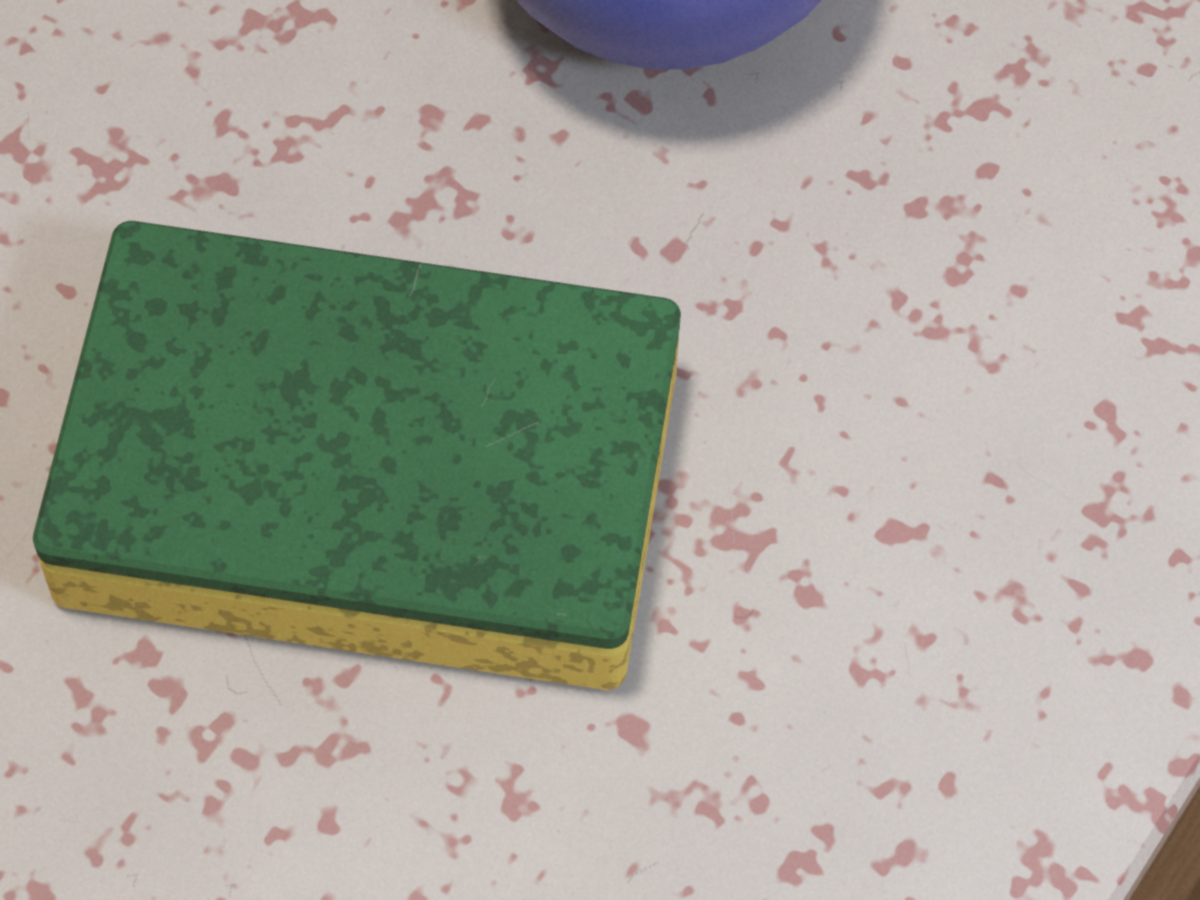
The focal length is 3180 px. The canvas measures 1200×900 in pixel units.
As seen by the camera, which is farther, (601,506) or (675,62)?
(675,62)

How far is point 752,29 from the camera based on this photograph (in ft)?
1.801

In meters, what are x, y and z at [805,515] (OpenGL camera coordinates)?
(0.035, -0.011, -0.544)

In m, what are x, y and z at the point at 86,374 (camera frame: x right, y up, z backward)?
(-0.085, 0.013, -0.527)

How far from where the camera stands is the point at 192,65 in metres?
0.583

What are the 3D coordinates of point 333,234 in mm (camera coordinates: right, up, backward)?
(-48, 38, -568)

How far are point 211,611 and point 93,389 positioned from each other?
0.137 feet

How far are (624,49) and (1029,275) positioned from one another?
0.273 feet

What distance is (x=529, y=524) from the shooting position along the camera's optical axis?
516 millimetres

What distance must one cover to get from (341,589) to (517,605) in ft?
0.093

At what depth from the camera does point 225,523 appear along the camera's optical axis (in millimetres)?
515

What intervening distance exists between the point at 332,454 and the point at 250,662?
0.039 meters

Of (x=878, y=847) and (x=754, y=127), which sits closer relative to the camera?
(x=878, y=847)

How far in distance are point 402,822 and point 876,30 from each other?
177 mm

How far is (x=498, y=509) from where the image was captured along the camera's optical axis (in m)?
0.517

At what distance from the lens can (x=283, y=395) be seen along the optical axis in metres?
0.526

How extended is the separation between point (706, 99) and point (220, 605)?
13.6 cm

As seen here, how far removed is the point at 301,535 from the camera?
0.514m

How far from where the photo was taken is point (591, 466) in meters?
0.521

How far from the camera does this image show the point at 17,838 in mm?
516
